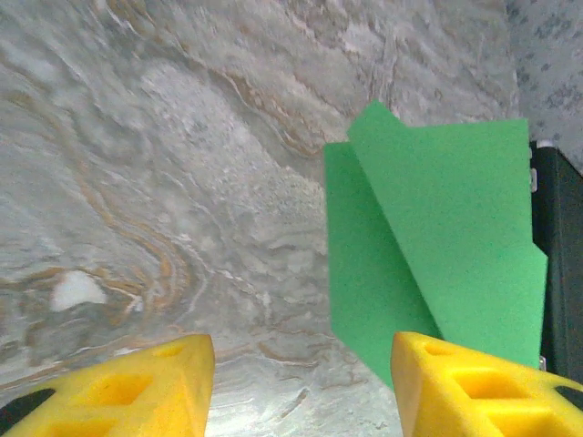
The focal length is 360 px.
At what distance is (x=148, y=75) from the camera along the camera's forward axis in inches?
7.77

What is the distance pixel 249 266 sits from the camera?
0.223 meters

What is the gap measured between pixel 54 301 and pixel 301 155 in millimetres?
171

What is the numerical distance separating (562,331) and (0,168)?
1.479 feet

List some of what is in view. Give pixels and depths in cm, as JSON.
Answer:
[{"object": "green paper", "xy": [438, 246], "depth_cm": 15.8}]

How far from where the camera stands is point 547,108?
22.26 inches

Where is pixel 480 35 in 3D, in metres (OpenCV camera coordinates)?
(0.244, -0.242, 0.467)

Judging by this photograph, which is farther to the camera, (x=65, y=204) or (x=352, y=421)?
(x=352, y=421)

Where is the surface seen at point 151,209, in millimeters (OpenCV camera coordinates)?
(-77, -5, 191)

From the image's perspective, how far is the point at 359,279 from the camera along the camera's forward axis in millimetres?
179

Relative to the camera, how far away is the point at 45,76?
0.167 meters

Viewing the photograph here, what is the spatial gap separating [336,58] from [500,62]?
340mm

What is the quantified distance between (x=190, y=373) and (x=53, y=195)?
0.437 ft

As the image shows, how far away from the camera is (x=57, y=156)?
167 millimetres

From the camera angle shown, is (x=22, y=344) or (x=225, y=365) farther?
(x=225, y=365)

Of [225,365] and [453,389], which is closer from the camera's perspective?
[453,389]

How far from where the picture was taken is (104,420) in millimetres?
59

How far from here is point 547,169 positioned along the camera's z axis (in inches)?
14.94
